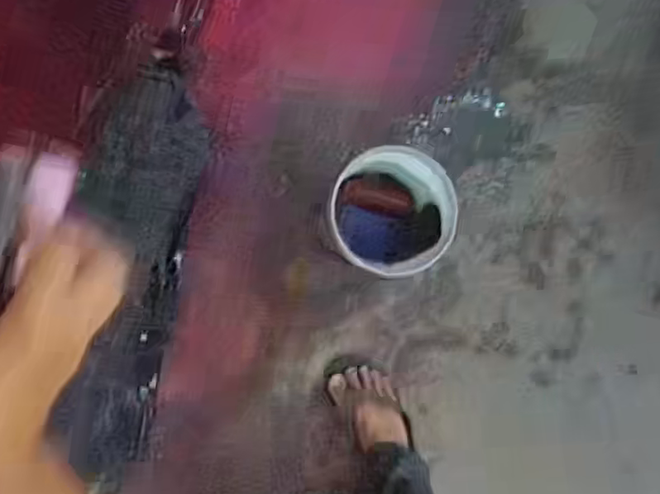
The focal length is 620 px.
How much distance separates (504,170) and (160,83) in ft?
2.055

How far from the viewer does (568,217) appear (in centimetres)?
110.0

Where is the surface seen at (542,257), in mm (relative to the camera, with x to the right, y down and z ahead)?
(393, 19, 1146)

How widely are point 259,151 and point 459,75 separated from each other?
14.99 inches

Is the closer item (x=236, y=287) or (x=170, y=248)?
(x=170, y=248)

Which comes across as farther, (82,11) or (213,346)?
(213,346)

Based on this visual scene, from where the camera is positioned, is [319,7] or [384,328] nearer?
[384,328]

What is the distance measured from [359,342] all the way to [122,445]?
1.324 ft

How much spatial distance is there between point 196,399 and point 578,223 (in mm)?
737

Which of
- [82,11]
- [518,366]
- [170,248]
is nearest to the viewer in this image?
[82,11]

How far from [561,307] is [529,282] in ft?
0.245

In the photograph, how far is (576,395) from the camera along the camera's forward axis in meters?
1.195

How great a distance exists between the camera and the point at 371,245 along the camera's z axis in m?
1.035

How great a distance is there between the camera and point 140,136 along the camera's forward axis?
2.556 feet

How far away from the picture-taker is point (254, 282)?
3.639 ft

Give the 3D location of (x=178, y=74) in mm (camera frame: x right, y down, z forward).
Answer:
(-181, -206, 742)

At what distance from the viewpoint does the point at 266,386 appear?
3.540 ft

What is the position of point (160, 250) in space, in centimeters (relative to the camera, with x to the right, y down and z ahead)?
(-25.5, 0.6, 93.7)

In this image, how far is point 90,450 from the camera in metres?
0.908

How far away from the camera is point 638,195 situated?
1.047m

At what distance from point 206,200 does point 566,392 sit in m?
0.784

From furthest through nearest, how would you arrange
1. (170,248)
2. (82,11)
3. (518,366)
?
(518,366) > (170,248) > (82,11)

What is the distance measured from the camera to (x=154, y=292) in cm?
94.6
